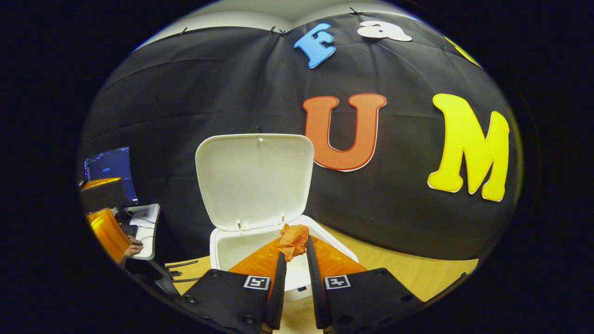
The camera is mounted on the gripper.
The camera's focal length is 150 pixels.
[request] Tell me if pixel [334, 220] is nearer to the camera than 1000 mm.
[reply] yes
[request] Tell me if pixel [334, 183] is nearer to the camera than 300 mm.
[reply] no
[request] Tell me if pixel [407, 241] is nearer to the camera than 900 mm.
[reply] yes
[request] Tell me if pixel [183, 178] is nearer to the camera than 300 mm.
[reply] no
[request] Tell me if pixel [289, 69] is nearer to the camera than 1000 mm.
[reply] yes
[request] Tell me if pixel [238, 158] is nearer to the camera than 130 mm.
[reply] no
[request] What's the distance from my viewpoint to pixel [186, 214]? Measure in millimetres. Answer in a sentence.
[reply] From the look of it, pixel [186, 214] is 701 mm from the camera.
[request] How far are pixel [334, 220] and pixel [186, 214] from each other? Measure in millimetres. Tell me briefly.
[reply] The 3D distance between pixel [334, 220] and pixel [186, 214] comes to 866 mm.
